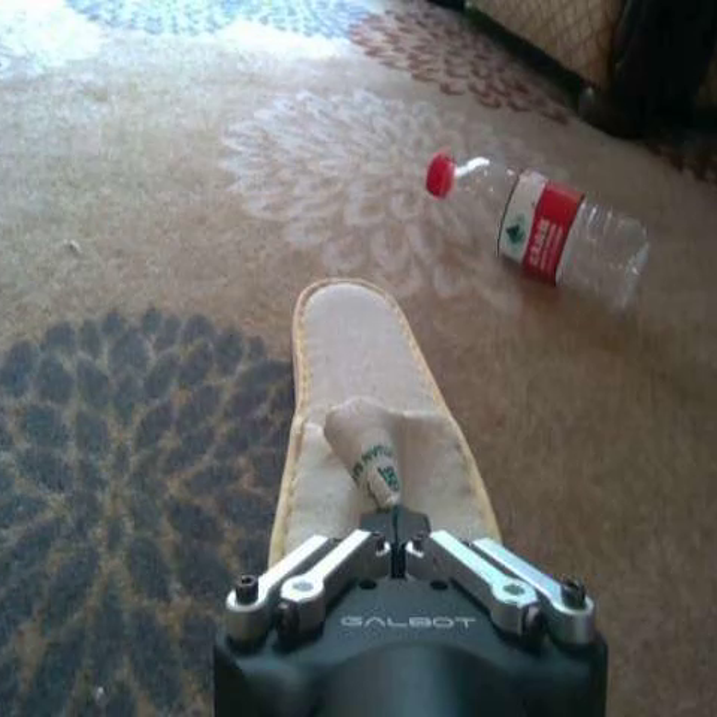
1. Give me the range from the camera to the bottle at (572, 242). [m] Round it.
Around 0.40 meters
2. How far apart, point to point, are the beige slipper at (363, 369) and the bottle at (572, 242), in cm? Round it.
Around 21 centimeters
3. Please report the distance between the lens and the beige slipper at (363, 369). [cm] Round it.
Around 30 centimeters
